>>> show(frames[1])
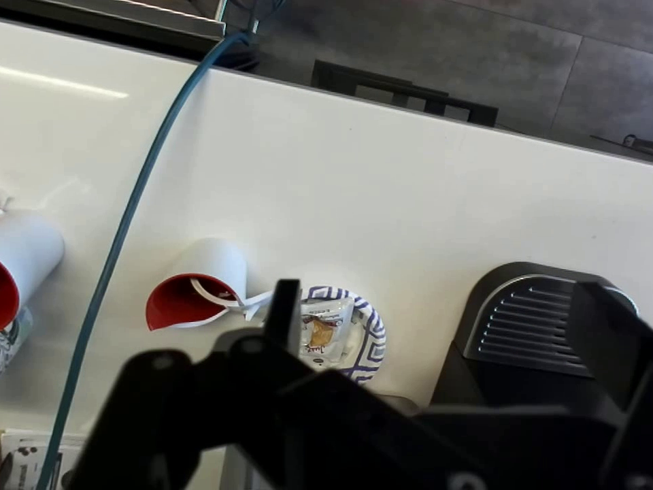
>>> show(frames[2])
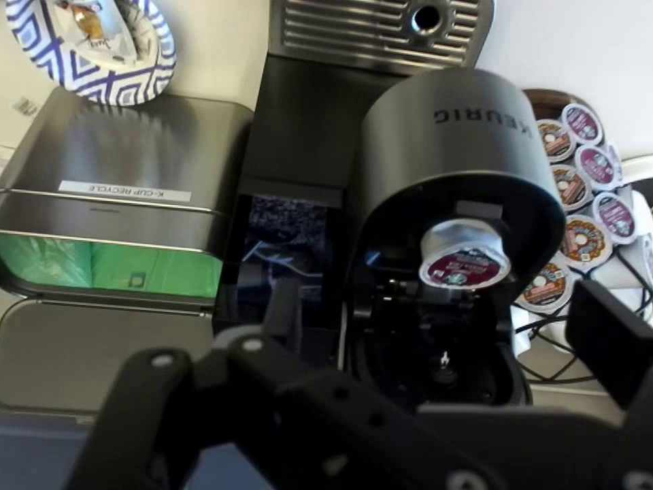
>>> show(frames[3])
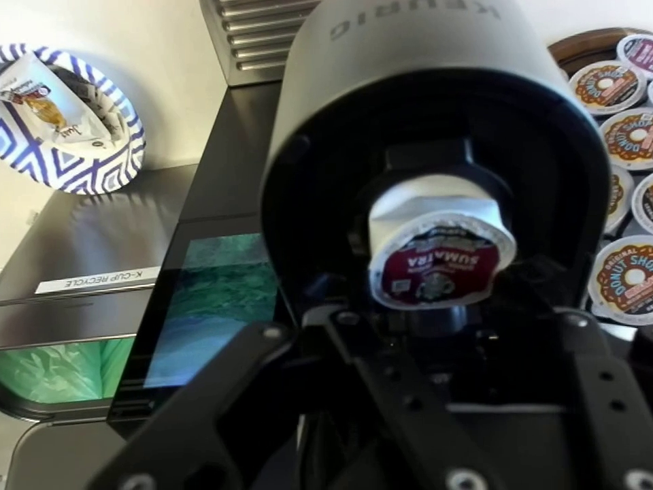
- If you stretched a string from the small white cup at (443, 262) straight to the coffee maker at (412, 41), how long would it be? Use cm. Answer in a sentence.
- The distance from the small white cup at (443, 262) to the coffee maker at (412, 41) is 6.9 cm.
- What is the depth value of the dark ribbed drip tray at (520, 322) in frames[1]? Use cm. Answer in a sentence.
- As far as I can tell, the dark ribbed drip tray at (520, 322) in frames[1] is 56.5 cm from the camera.
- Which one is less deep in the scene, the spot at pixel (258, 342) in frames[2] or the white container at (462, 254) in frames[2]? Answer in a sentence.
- Checking the spot at pixel (258, 342) in frames[2] against the white container at (462, 254) in frames[2], the one with less depth is the spot at pixel (258, 342) in frames[2].
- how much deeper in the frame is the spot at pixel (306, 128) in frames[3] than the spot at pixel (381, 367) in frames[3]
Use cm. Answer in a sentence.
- The additional distance from the camera to the spot at pixel (306, 128) in frames[3], beyond the spot at pixel (381, 367) in frames[3], is 4.9 cm.
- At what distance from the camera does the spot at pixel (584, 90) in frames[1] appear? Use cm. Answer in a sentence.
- The picture puts the spot at pixel (584, 90) in frames[1] at a depth of 141.8 cm.
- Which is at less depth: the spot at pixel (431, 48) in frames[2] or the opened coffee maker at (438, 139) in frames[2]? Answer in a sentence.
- Weighing the spot at pixel (431, 48) in frames[2] against the opened coffee maker at (438, 139) in frames[2] for camera distance, the nearer is the opened coffee maker at (438, 139) in frames[2].
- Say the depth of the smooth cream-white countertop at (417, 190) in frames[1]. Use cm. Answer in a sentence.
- The z-distance from the camera to the smooth cream-white countertop at (417, 190) in frames[1] is 54.2 cm.
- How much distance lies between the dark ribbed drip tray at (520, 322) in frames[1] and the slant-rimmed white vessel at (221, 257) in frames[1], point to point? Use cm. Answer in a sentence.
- The segment joining the dark ribbed drip tray at (520, 322) in frames[1] and the slant-rimmed white vessel at (221, 257) in frames[1] has a length of 34.1 cm.
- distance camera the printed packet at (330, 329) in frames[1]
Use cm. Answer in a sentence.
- Relative to the camera, the printed packet at (330, 329) in frames[1] sits at a depth of 56.4 cm.
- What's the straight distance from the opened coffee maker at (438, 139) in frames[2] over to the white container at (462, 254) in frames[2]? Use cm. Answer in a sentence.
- distance from the opened coffee maker at (438, 139) in frames[2] to the white container at (462, 254) in frames[2] is roughly 6.4 cm
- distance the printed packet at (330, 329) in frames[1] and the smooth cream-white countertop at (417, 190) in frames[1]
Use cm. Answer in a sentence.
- As the crow flies, the printed packet at (330, 329) in frames[1] to the smooth cream-white countertop at (417, 190) in frames[1] is 18.3 cm.
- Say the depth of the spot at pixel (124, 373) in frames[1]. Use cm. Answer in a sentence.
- In camera coordinates, the spot at pixel (124, 373) in frames[1] has a depth of 10.5 cm.
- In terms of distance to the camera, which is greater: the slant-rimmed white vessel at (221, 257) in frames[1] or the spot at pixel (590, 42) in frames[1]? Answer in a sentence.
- In terms of distance to the camera, between the slant-rimmed white vessel at (221, 257) in frames[1] and the spot at pixel (590, 42) in frames[1] the larger belongs to the spot at pixel (590, 42) in frames[1].
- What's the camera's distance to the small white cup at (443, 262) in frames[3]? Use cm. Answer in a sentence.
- The scene depth at the small white cup at (443, 262) in frames[3] is 16.2 cm.
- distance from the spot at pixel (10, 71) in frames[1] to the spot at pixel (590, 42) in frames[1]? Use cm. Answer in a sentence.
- The segment joining the spot at pixel (10, 71) in frames[1] and the spot at pixel (590, 42) in frames[1] has a length of 142.4 cm.
